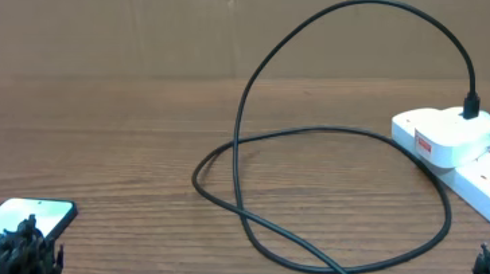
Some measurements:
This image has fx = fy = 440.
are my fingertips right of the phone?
Yep
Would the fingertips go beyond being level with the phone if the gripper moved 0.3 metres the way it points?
Yep
